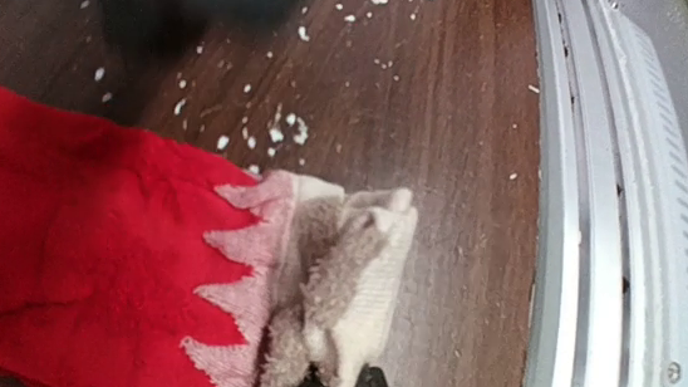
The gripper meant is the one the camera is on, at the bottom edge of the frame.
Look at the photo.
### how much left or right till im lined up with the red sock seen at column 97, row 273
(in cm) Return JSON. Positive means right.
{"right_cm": -5.6}

